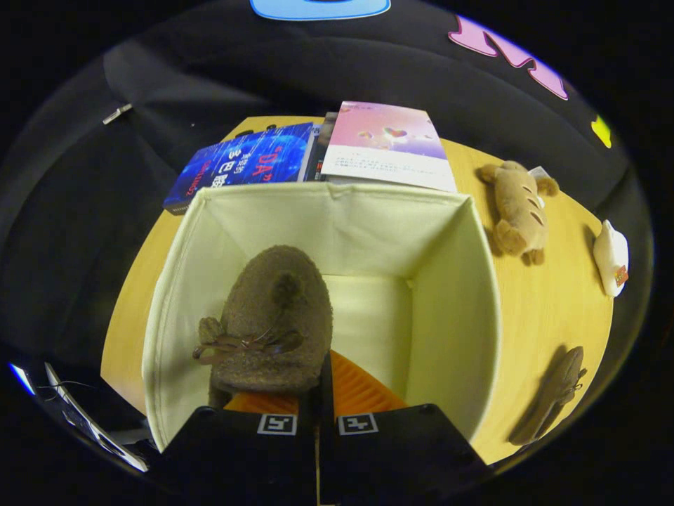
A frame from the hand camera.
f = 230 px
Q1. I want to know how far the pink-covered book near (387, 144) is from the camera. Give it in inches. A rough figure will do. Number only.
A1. 11

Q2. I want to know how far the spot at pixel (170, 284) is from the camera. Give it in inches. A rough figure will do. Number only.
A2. 5

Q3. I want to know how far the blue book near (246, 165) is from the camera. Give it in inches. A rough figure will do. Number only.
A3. 12

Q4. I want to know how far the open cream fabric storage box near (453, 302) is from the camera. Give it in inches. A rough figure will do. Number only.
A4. 6

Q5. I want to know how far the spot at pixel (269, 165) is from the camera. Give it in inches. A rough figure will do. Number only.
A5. 12

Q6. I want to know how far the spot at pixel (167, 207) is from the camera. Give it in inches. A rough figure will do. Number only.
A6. 13

